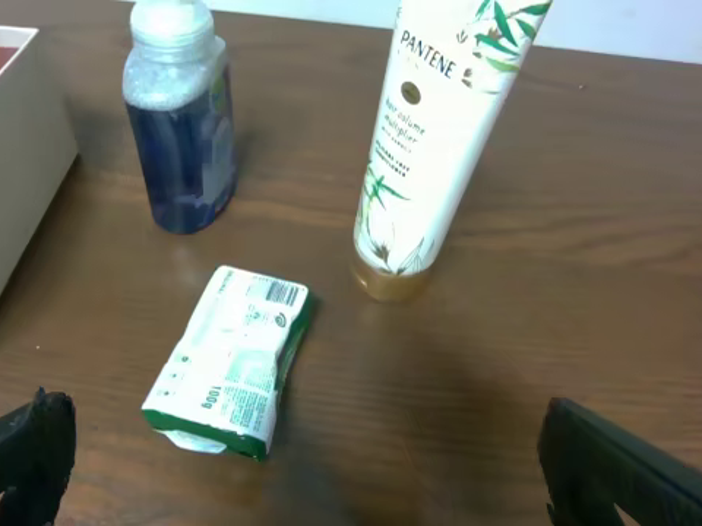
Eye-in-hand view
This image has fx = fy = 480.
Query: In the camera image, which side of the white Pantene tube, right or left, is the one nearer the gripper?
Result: left
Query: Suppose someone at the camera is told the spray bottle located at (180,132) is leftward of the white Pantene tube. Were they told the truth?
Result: yes
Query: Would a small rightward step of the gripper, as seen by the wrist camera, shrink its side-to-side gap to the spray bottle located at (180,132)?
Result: no
